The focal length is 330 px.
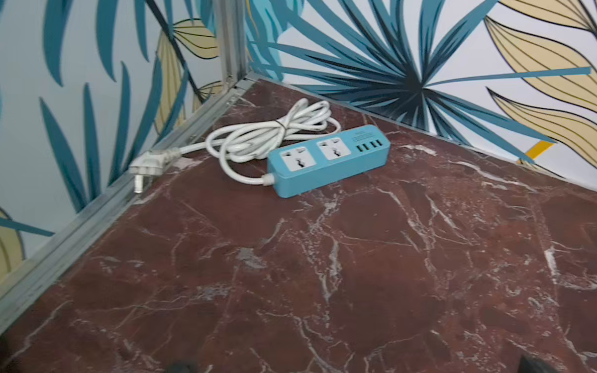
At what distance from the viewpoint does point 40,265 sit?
1.239 feet

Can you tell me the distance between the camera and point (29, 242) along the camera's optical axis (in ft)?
1.308

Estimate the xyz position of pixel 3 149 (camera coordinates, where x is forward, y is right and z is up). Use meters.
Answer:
(0.345, -0.254, 0.031)

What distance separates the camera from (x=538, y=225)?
391mm

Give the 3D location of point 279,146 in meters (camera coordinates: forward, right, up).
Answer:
(0.459, -0.021, 0.050)

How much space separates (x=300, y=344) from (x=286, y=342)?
12mm

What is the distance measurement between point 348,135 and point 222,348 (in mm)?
269

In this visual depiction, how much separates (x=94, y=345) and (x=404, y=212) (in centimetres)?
31.8

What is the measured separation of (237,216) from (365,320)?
0.172 metres

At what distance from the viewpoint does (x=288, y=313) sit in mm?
315

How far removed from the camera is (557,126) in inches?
17.41

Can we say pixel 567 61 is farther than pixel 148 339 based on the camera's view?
Yes

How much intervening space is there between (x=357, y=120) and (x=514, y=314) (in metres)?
0.324

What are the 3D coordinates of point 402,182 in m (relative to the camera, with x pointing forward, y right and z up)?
(0.429, 0.141, 0.005)

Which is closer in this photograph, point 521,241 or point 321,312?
point 321,312

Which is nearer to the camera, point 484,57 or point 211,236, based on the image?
point 211,236

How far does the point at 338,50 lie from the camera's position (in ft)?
1.714

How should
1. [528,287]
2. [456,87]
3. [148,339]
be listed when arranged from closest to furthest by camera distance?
[148,339] → [528,287] → [456,87]

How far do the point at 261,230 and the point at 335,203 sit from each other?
91 mm

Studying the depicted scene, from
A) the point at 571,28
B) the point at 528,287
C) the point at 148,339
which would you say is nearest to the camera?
the point at 148,339

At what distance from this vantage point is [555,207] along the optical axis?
413mm

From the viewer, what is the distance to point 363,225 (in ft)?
1.251

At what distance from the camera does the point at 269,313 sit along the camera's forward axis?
0.315 metres
